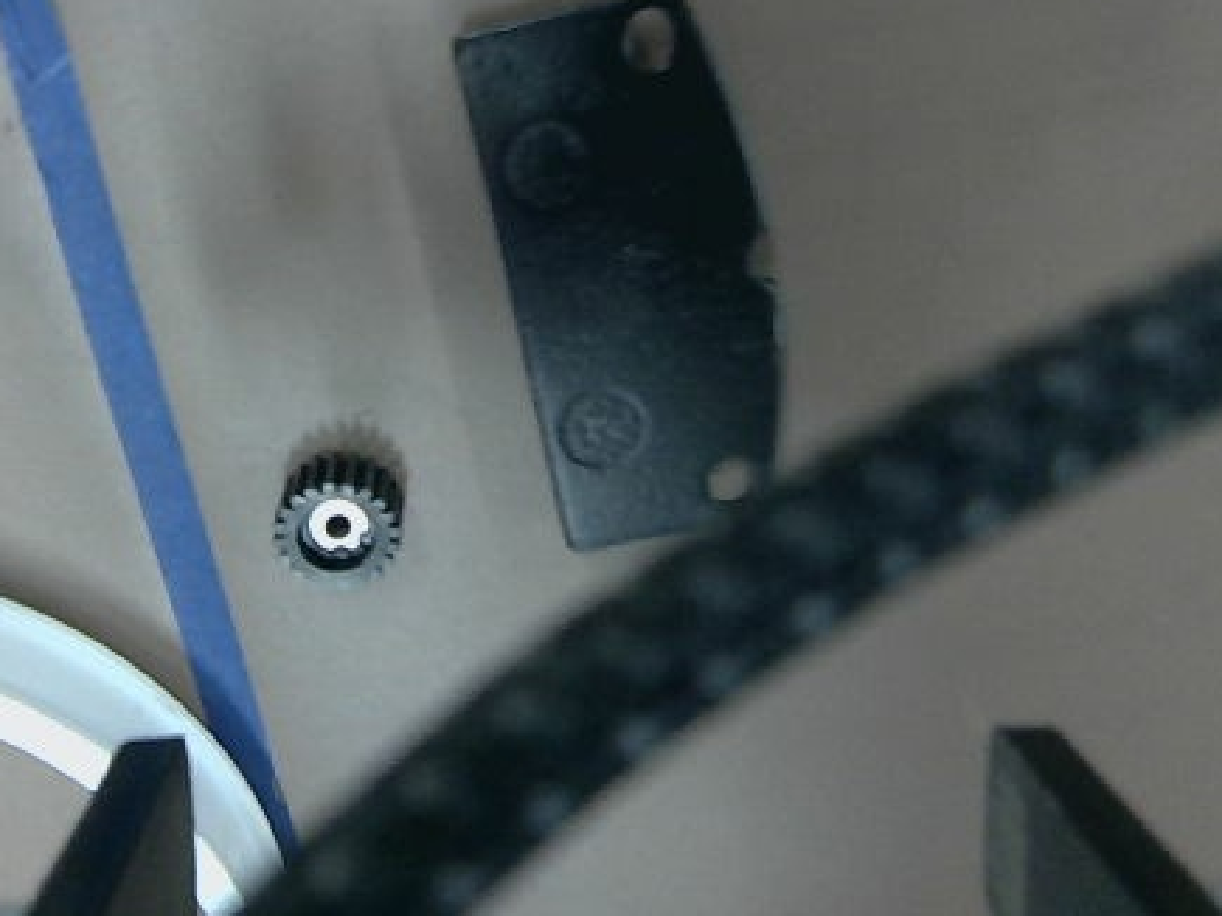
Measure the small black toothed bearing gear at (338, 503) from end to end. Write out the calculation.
True size ≈ 2.2 cm
Endpoints: (338, 453), (338, 583)
Size in the image = 583 − 453 = 130 px
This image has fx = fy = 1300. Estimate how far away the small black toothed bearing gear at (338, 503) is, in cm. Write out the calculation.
Depth = focal length × true size ÷ size in the image = 1300 × 2.2 ÷ 130 = 22.0 cm
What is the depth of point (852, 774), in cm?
24.8
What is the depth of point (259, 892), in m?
0.115
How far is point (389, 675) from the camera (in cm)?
24.0
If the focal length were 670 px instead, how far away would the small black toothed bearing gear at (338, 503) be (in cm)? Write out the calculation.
Depth = focal length × true size ÷ size in the image = 670 × 2.2 ÷ 130 = 11.3 cm
